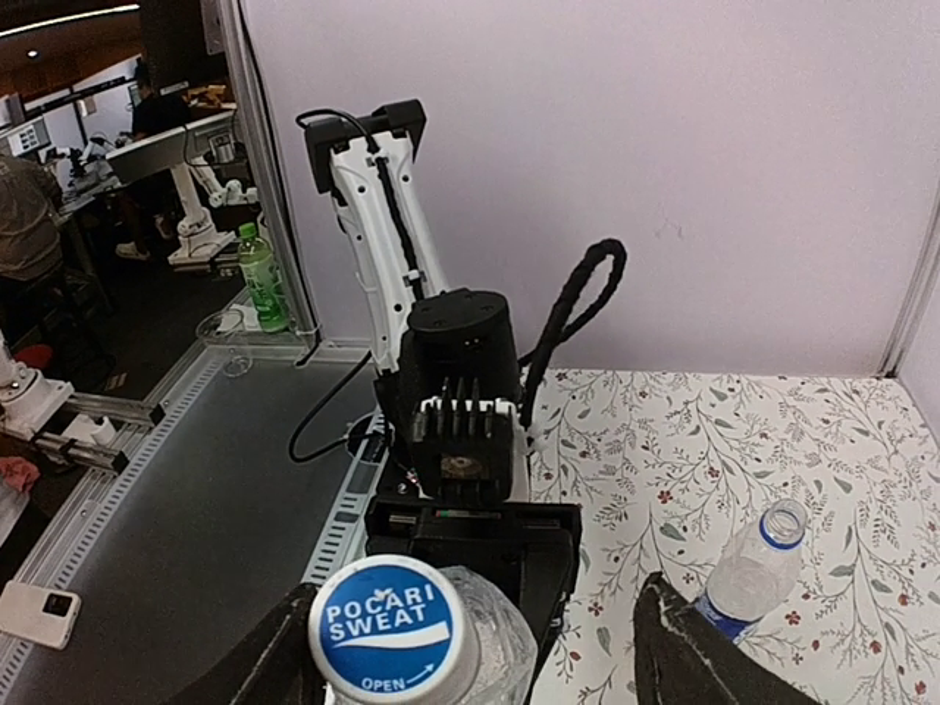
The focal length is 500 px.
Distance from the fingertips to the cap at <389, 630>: two centimetres.
